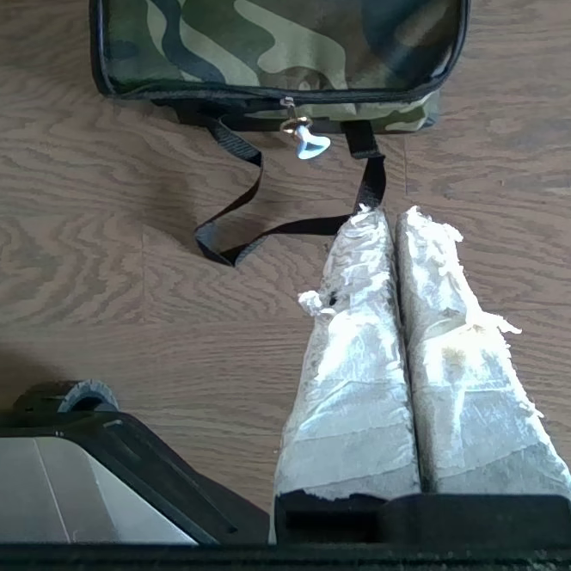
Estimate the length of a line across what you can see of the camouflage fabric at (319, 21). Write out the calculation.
True size: about 29.6 cm
Edges: (104, 21), (461, 21)
Size in pixels = 461 - 104 = 357 px
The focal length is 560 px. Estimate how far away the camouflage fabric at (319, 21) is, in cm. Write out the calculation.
Distance from the camera = focal length * true size / size in pixels = 560 * 29.6 / 357 = 46.4 cm
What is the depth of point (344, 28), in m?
0.460
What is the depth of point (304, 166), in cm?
61.7
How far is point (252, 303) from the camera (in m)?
0.616
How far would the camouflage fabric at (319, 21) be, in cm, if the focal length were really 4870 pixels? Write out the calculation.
Distance from the camera = focal length * true size / size in pixels = 4870 * 29.6 / 357 = 403.8 cm
